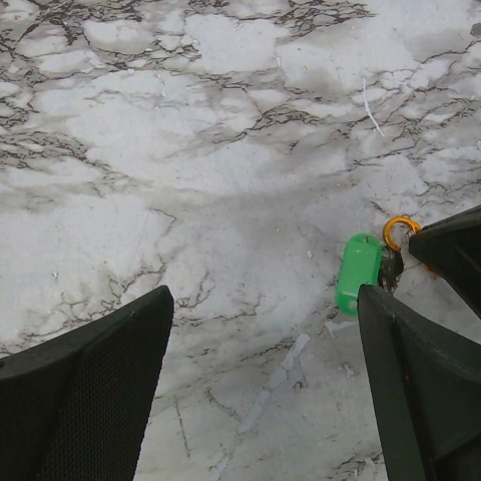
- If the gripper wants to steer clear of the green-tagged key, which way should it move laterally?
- left
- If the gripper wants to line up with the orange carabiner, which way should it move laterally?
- right
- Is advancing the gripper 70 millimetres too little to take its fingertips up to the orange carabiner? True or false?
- true
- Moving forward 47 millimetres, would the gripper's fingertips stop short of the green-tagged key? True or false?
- true
